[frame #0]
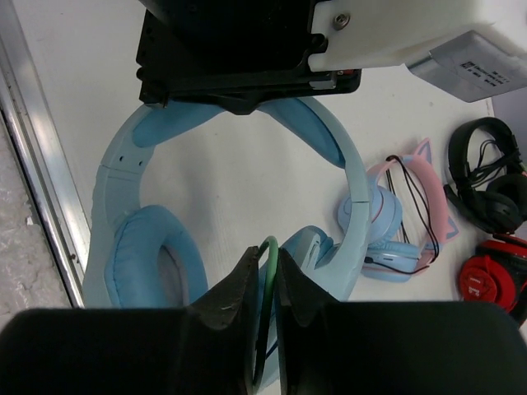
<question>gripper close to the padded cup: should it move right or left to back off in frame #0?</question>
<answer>Right.</answer>
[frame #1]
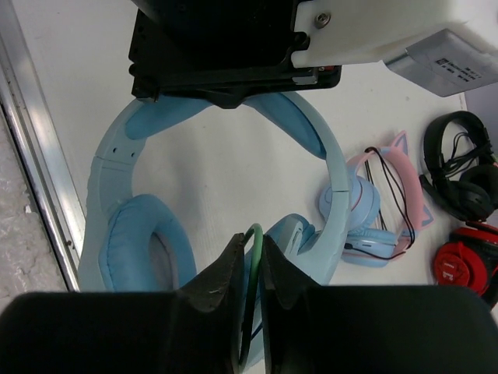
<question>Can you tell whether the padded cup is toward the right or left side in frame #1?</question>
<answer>Left.</answer>
